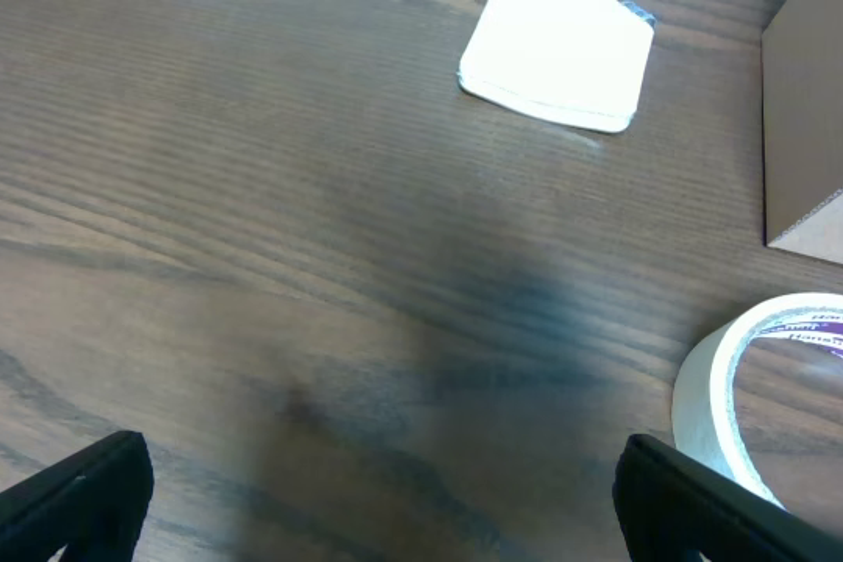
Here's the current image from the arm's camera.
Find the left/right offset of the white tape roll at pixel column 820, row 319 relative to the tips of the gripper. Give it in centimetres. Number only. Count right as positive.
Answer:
+15.0
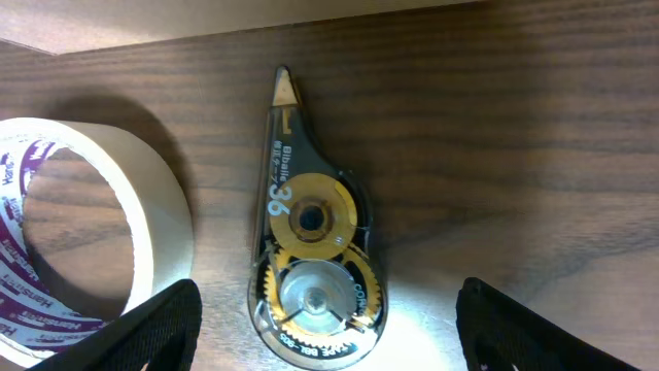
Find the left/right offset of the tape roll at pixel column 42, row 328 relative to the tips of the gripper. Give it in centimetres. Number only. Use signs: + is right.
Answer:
-11.1
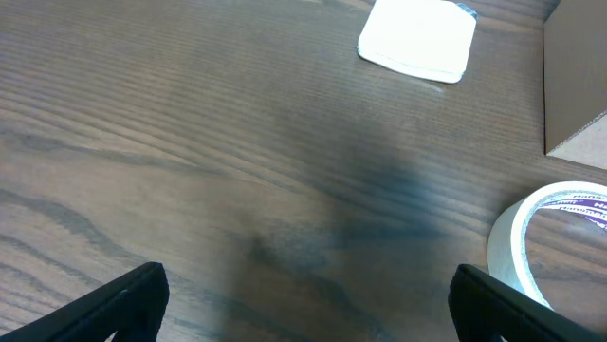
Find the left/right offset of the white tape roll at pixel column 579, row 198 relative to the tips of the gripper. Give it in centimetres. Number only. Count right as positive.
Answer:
+15.3
